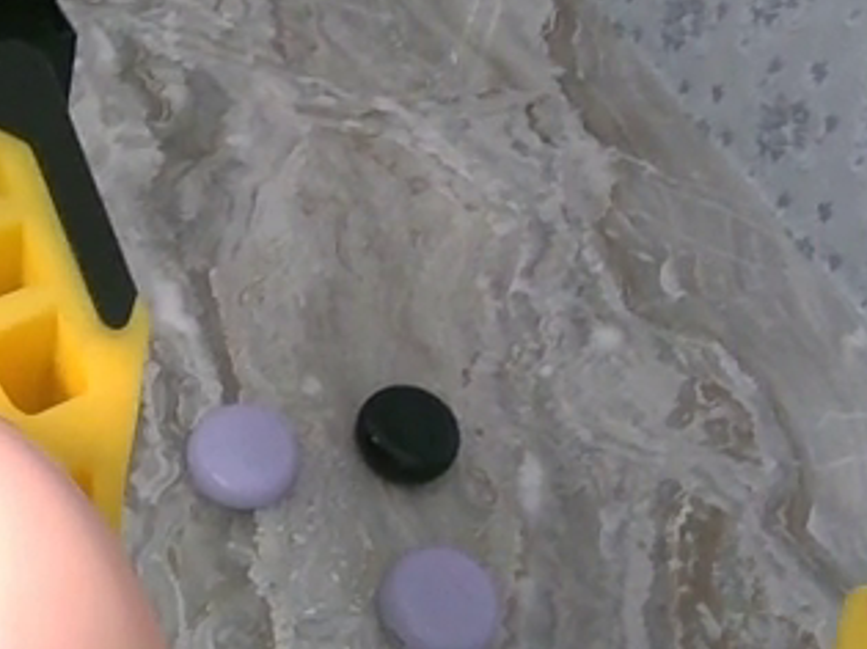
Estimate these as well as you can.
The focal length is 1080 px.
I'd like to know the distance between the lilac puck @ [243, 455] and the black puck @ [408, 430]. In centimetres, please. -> 7.9
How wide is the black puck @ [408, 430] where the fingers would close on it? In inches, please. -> 1.9
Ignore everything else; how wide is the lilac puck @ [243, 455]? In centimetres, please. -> 4.9
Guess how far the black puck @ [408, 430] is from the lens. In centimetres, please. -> 49.8
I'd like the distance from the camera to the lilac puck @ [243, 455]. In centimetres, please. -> 47.4
